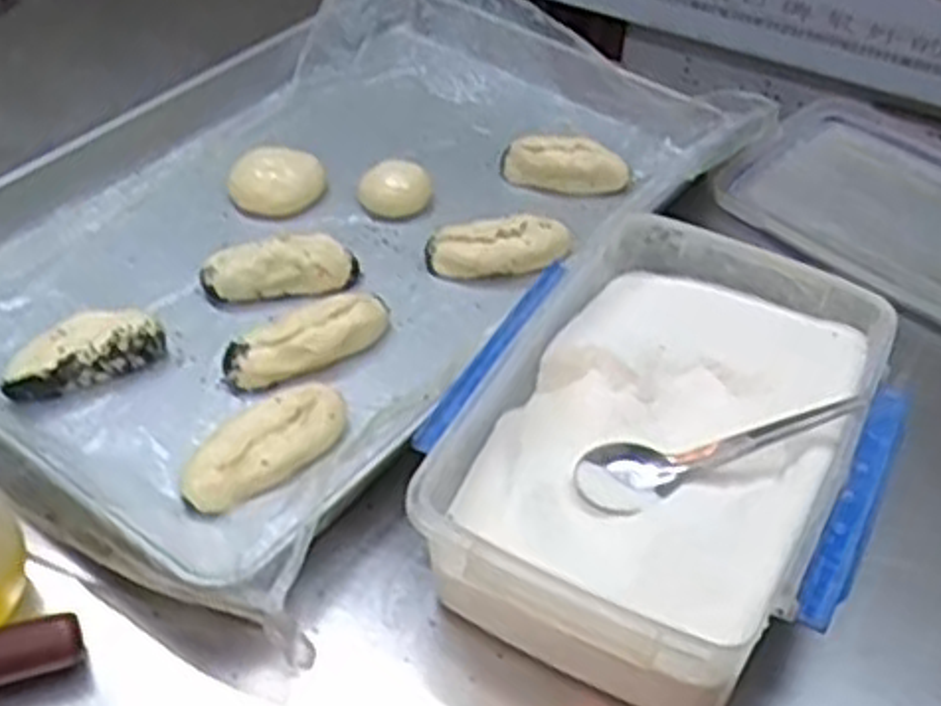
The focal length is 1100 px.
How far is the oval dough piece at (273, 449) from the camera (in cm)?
69.3
